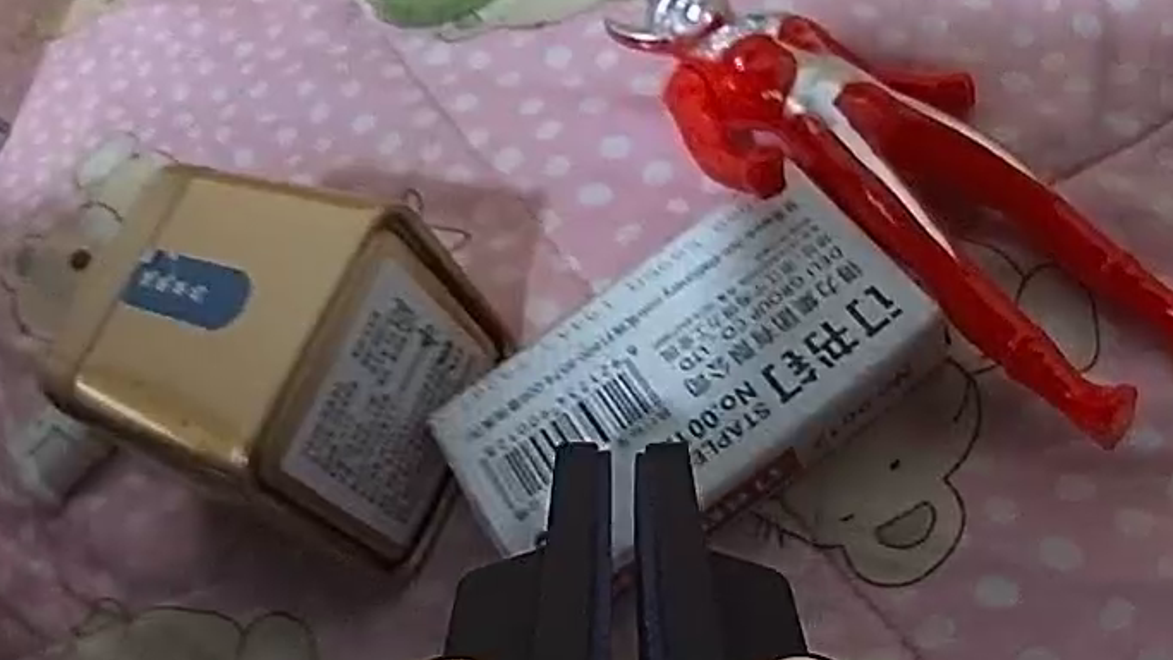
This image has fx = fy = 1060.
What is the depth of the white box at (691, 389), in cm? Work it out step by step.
True size ≈ 6.8 cm
Edge pixels: (490, 532), (884, 253)
Size in the image = √((884 − 490)² + (532 − 253)²) = 483 px
Distance from the camera = focal length × true size ÷ size in the image = 1060 × 6.8 ÷ 483 = 14.9 cm
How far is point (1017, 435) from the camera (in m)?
0.139
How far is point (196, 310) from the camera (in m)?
0.142
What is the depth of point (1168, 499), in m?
0.126
